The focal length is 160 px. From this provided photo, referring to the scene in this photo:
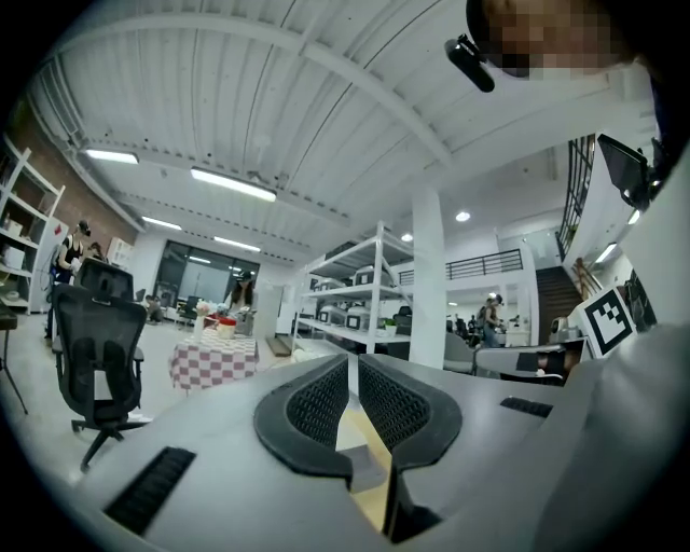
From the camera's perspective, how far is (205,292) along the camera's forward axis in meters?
4.024

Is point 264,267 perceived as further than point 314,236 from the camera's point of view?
Yes

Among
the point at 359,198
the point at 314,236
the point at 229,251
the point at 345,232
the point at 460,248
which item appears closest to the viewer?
the point at 359,198

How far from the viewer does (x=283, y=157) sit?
173.4 cm

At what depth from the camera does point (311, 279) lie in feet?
19.794

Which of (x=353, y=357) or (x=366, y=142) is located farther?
(x=353, y=357)

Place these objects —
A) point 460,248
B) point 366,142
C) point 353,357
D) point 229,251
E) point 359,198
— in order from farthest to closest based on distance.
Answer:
point 460,248 → point 229,251 → point 359,198 → point 353,357 → point 366,142

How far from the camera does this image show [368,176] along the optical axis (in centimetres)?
197.8

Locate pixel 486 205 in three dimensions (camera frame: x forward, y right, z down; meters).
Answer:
(3.785, 4.041, -2.046)

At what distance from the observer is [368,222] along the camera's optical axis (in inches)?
108.02

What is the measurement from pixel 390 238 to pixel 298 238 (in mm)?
3174

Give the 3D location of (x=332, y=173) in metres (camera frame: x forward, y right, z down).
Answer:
(1.978, -0.236, -1.362)

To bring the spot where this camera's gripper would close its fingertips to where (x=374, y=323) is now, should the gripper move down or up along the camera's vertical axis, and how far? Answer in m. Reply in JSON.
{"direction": "down", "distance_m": 0.322}

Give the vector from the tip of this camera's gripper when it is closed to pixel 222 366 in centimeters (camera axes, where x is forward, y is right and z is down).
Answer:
(84.3, -97.3, 64.3)

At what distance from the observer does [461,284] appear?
6.139 m

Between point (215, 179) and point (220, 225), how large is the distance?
2.460m

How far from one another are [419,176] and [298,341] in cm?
301.8

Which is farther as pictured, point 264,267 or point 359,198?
point 264,267

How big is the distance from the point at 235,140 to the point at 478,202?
5628mm

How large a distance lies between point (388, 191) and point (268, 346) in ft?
15.289

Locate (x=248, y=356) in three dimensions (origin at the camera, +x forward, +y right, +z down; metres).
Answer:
(1.075, -0.793, 0.641)

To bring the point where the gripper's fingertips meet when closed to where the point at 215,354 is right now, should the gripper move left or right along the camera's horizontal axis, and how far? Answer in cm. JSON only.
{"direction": "left", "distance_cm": 101.5}

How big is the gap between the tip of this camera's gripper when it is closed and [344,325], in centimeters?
206.6

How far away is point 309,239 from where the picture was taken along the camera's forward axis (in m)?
4.078

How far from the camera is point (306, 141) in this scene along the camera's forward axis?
1522 mm

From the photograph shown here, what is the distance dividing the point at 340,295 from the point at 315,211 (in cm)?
148.9

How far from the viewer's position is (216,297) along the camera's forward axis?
4.197 metres
